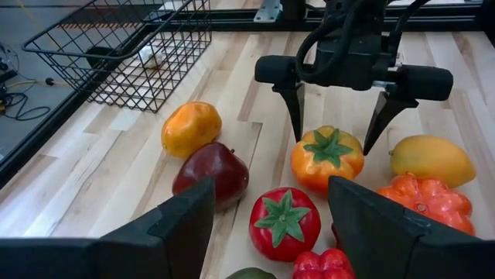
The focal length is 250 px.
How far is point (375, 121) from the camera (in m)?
0.27
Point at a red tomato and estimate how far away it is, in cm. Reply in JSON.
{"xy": [285, 223], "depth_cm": 22.0}
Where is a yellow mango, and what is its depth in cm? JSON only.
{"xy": [431, 158], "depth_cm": 25.3}
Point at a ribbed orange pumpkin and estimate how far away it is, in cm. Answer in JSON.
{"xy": [424, 200], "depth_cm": 21.7}
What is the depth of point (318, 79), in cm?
22.0
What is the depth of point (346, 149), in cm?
27.1
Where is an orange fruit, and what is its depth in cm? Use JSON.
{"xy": [190, 126], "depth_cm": 32.1}
